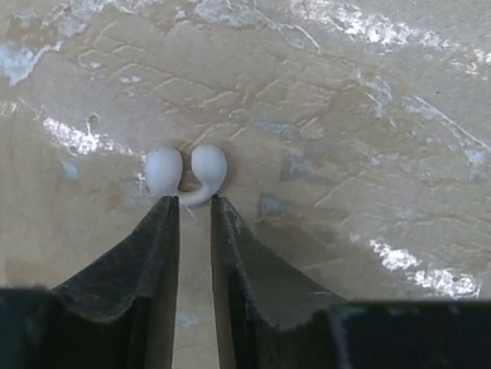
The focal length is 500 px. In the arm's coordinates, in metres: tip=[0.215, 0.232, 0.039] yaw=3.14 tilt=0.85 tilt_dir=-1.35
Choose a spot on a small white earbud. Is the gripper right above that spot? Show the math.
Small white earbud: pixel (164, 162)
Going straight down, the gripper lands at: (210, 195)
Error right in the image ≈ -0.016 m
Error up in the image ≈ 0.012 m
Image right, in the arm's axes = (cos(yaw), sin(yaw)) = (cos(3.14), sin(3.14)) = (-1.000, 0.002)
Image up, in the arm's axes = (-sin(yaw), cos(yaw)) = (-0.002, -1.000)
Move = error right × image right + error up × image up = -0.016 × (-1.000, 0.002) + 0.012 × (-0.002, -1.000) = (0.016, -0.012) m
Target = tip + move = (0.215, 0.232) + (0.016, -0.012) = (0.231, 0.220) m
Distance to move = √(0.016² + (-0.012)²) = 0.02000 m
Lined up (within 0.02 m)? 0.02000 ≥ 0.02, so no
